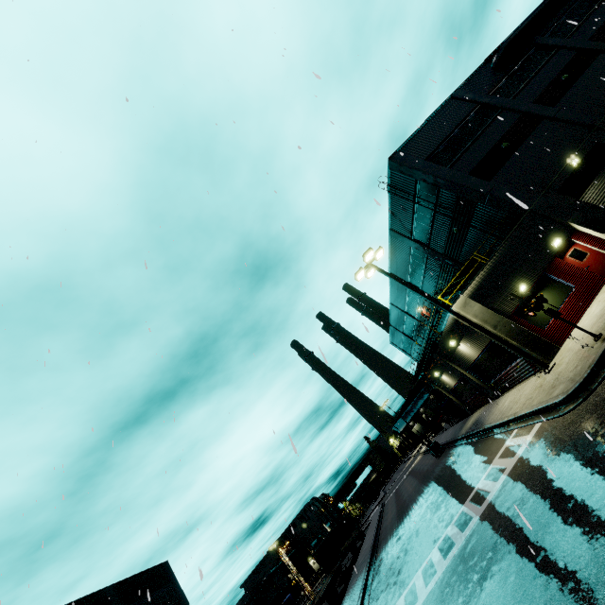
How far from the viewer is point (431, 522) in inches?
598

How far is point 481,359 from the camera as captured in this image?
63.2ft

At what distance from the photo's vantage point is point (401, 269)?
34.2 metres

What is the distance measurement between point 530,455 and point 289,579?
318 ft

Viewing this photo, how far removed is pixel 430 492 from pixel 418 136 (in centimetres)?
2602

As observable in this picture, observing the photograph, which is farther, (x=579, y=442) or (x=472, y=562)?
(x=472, y=562)

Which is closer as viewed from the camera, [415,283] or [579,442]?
[579,442]

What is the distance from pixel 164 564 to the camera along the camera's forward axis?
3459cm

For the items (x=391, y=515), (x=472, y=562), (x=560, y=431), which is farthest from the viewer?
(x=391, y=515)

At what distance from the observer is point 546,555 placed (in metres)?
5.71

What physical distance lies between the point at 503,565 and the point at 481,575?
93cm

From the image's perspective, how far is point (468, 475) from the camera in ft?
49.2

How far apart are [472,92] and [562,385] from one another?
2389 cm

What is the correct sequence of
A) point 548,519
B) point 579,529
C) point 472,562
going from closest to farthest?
point 579,529, point 548,519, point 472,562

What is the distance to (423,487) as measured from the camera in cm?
2586

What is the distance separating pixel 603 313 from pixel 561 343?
3.06 metres

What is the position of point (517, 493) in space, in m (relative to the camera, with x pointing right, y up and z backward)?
(6.13, -5.45, -8.62)

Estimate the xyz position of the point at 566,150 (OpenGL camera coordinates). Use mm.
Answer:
(16868, 9686, -19312)

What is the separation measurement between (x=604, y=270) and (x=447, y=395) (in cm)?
1703

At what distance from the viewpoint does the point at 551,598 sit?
16.1ft

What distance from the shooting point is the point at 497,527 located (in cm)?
829

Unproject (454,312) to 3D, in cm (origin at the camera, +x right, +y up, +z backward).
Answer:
(773, -51, -1541)
